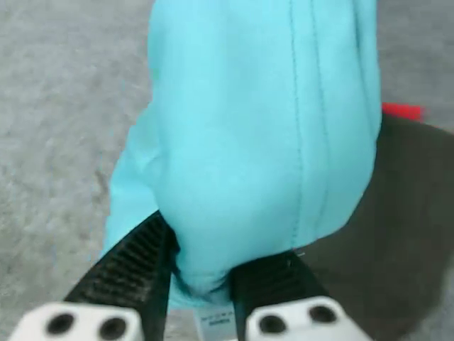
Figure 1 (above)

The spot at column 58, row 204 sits 0.269 m from the camera.
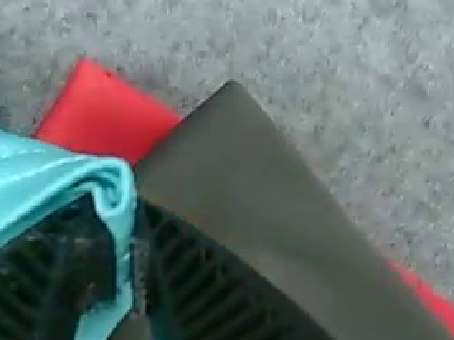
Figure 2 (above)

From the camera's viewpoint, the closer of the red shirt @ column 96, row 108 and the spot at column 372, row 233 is the red shirt @ column 96, row 108.
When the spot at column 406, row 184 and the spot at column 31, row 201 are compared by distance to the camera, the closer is the spot at column 31, row 201.
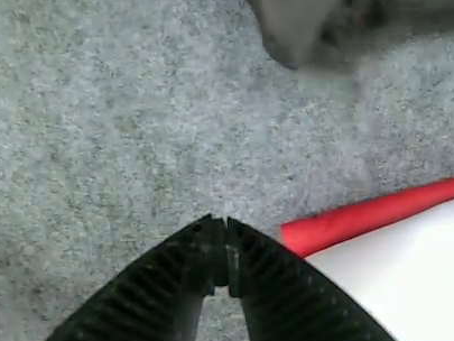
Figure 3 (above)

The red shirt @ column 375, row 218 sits 0.197 m from the camera.
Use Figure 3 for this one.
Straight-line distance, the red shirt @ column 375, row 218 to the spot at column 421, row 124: 0.040 m.
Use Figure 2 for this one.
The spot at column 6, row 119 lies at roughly 0.233 m from the camera.
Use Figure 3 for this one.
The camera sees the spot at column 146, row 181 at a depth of 0.208 m.
